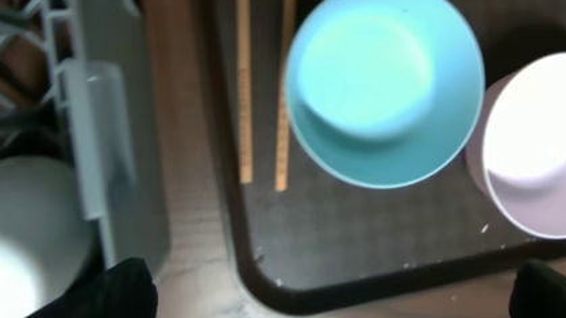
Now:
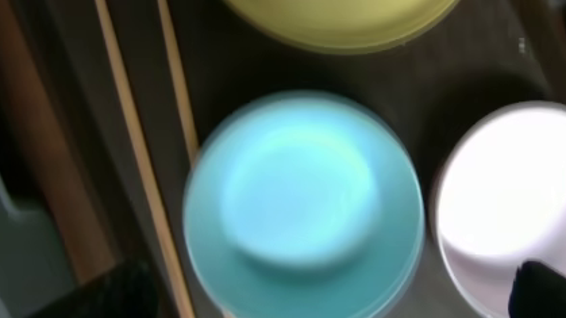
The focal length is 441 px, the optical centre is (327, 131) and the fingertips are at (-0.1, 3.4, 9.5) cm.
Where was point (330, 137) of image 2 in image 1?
[415, 28]
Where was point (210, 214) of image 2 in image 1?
[295, 67]
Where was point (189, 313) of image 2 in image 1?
[248, 146]
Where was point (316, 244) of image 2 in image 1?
[369, 122]
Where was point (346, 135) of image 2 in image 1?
[430, 31]
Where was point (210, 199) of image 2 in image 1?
[299, 53]
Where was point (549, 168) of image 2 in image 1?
out of view
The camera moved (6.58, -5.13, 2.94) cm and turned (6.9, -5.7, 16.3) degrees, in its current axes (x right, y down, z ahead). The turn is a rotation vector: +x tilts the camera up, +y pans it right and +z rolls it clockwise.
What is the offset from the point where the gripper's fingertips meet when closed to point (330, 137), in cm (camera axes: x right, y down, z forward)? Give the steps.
Same point in image 1: (415, 28)
Lens distortion: small
With the camera's turn undone = (415, 28) rotated by (-6.9, 5.7, -16.3) degrees = (433, 54)
Parallax in x = 433 − 330 = 103 px
Pixels from centre = 433 − 327 = 106 px
Depth = (focal length × move right − pixels from centre × move ahead) ÷ parallax = (441 × 6.58 − 106 × 2.94) ÷ 103 = (2901.78 − 311.64) ÷ 103 = 2590.14 ÷ 103 = 25.1 cm
Right of the camera = (x − centre x) × depth ÷ focal length = (330 − 327) × 25.1 ÷ 441 = 0.2 cm
Down from the camera = (y − centre y) × depth ÷ focal length = (137 − 131) × 25.1 ÷ 441 = 0.3 cm
Offset = (right, down, depth) − fingertips = (0.2, 0.3, 25.1) − (-0.1, 3.4, 9.5) = (0.3, -3.1, 15.6) cm
Between the fingers? no
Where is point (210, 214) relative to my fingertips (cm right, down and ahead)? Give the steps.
Same point in image 1: (295, 67)
Lens distortion: small
With the camera's turn undone = (295, 67) rotated by (-6.9, 5.7, -16.3) degrees = (329, 125)
Parallax in x = 329 − 210 = 119 px
Pixels from centre = 329 − 327 = 2 px
Depth = (focal length × move right − pixels from centre × move ahead) ÷ parallax = (441 × 6.58 − 2 × 2.94) ÷ 119 = (2901.78 − 5.88) ÷ 119 = 2895.9 ÷ 119 = 24.3 cm
Right of the camera = (x − centre x) × depth ÷ focal length = (210 − 327) × 24.3 ÷ 441 = -6.4 cm
Down from the camera = (y − centre y) × depth ÷ focal length = (214 − 131) × 24.3 ÷ 441 = 4.6 cm
Offset = (right, down, depth) − fingertips = (-6.4, 4.6, 24.3) − (-0.1, 3.4, 9.5) = (-6.3, 1.2, 14.8) cm
Between the fingers? no
